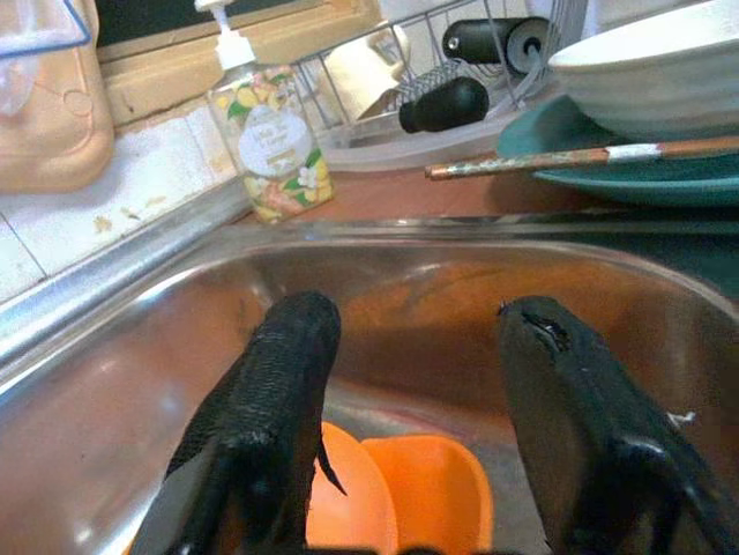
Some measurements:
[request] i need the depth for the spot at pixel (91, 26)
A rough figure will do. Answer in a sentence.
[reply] The depth is 41 cm.
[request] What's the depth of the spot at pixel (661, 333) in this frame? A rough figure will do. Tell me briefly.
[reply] Around 20 cm.
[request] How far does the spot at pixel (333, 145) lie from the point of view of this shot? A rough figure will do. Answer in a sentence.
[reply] It's roughly 51 cm from the lens.
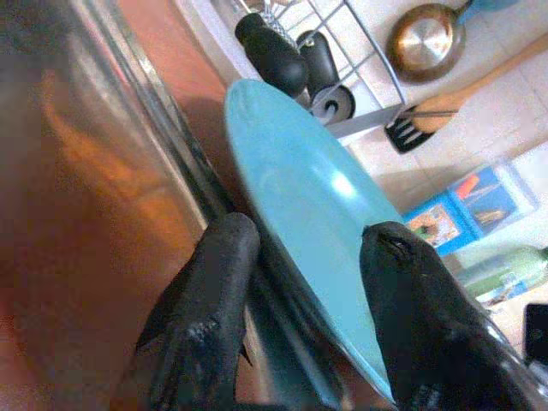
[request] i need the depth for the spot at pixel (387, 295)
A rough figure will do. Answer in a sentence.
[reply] The depth is 8 cm.
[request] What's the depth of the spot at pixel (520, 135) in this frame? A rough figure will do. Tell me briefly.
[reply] Around 56 cm.
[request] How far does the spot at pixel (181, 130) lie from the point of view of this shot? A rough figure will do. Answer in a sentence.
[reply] It's roughly 17 cm from the lens.
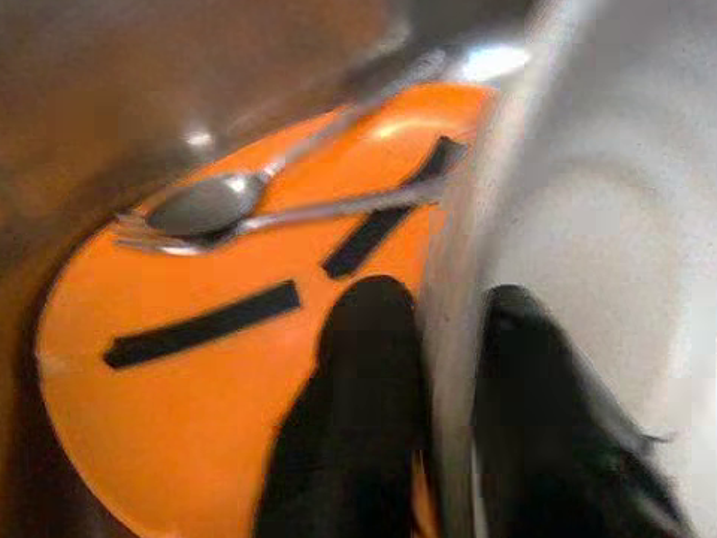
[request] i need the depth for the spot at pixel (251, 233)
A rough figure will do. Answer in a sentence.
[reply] The depth is 27 cm.
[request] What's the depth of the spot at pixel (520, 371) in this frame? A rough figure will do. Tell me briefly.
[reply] Around 7 cm.
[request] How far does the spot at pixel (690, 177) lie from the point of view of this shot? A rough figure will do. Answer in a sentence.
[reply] It's roughly 13 cm from the lens.
